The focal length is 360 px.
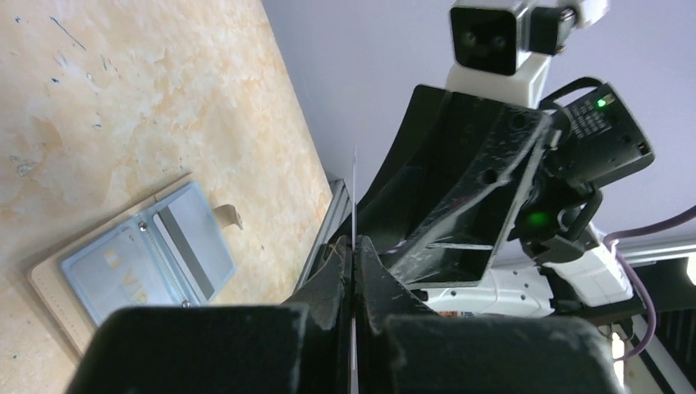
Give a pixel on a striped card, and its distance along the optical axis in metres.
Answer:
[194,246], 0.295 metres

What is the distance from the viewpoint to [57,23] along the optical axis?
0.230 metres

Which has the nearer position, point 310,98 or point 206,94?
point 206,94

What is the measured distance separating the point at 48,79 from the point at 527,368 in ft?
0.956

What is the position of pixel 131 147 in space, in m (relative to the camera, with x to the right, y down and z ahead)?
(-0.169, -0.038, 0.267)

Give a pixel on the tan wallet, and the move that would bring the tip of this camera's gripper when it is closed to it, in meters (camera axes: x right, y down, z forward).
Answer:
(46, 279), offset (-0.166, 0.025, 0.040)

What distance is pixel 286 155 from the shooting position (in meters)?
0.533

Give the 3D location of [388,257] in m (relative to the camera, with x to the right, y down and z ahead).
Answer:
(0.016, 0.027, 0.160)

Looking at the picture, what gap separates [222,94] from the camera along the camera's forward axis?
0.400m

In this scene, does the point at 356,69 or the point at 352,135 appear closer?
the point at 356,69

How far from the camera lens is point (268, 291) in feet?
1.347

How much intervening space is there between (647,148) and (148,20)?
15.69 inches

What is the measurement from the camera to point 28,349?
7.13 inches

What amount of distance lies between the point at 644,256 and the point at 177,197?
2.973ft

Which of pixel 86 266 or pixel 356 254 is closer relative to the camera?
pixel 356 254

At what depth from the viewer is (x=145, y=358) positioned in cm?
3.0

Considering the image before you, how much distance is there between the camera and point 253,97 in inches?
18.37

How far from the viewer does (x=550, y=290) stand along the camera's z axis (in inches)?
18.87

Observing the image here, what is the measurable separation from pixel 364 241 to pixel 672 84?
71.8cm
